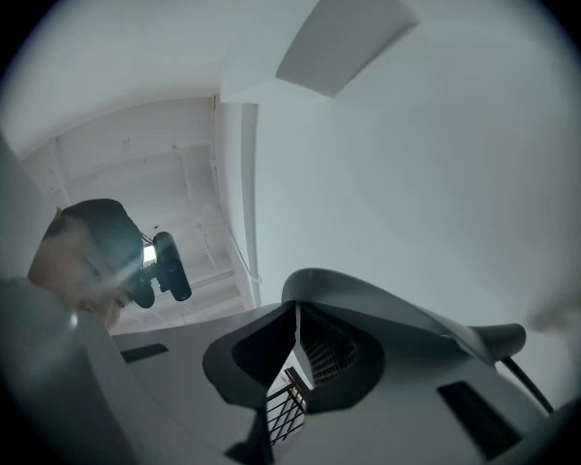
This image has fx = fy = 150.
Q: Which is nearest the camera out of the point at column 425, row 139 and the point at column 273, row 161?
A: The point at column 425, row 139 is nearer.
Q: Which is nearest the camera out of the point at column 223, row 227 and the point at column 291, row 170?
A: The point at column 291, row 170 is nearer.
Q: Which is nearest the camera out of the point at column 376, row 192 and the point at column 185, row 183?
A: The point at column 376, row 192 is nearer.
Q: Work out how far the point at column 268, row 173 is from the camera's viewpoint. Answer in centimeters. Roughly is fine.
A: Depth: 55 cm.
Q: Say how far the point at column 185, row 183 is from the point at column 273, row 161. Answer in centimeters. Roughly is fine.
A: Around 133 cm.
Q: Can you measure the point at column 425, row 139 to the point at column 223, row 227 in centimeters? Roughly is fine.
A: About 206 cm, straight-line.
